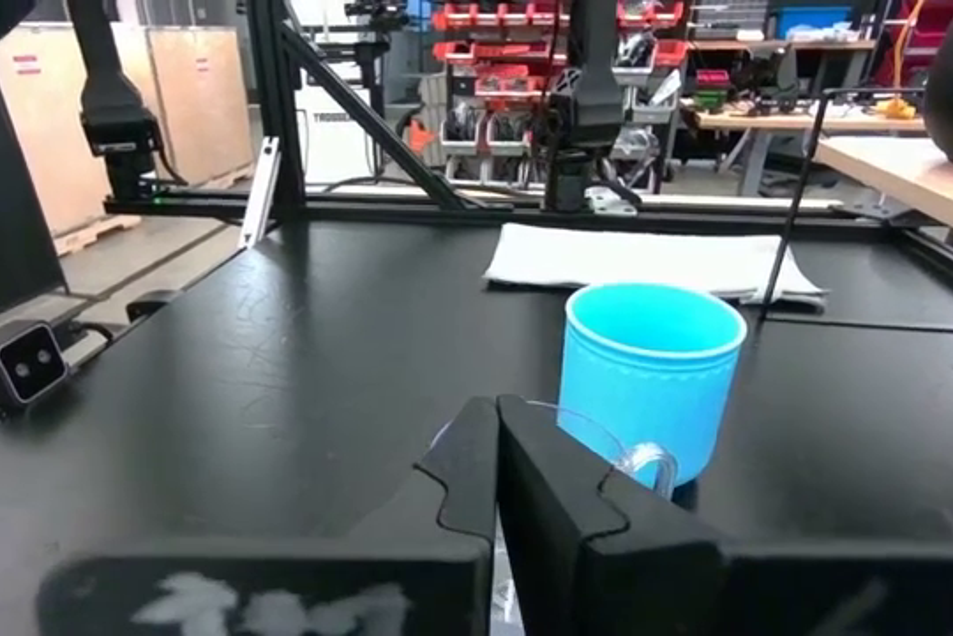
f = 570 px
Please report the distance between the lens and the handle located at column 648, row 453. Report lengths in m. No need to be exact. 0.22 meters
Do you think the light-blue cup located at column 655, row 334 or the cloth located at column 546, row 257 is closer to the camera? the light-blue cup
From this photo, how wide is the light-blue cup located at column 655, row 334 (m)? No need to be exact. 0.08 meters
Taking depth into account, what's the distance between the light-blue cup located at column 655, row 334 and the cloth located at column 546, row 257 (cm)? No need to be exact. 29 centimeters
